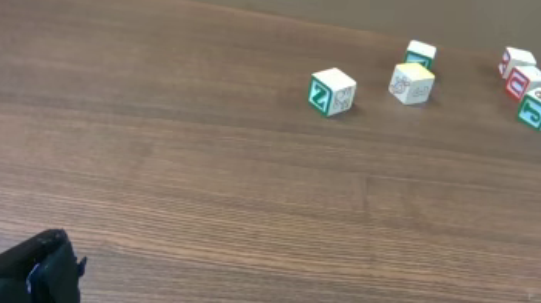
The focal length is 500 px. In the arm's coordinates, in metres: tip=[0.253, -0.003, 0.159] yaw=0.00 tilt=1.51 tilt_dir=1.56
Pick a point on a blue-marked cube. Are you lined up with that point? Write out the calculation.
Blue-marked cube: pixel (332, 85)
Going straight down, the gripper lands: below the image
Gap right in the image ≈ 0.040 m
Gap up in the image ≈ 0.318 m
Image right, in the arm's axes = (cos(yaw), sin(yaw)) = (cos(0.00), sin(0.00)) = (1.000, 0.000)
Image up, in the arm's axes = (-sin(yaw), cos(yaw)) = (0.000, 1.000)
Move = gap right × image right + gap up × image up = 0.040 × (1.000, 0.000) + 0.318 × (0.000, 1.000) = (0.040, 0.318) m
New position = tip + move = (0.253, -0.003) + (0.040, 0.318) = (0.293, 0.315) m
Length of the move = √(0.040² + 0.318²) = 0.321 m
Lined up (within 0.02 m)? 0.321 ≥ 0.02, so no
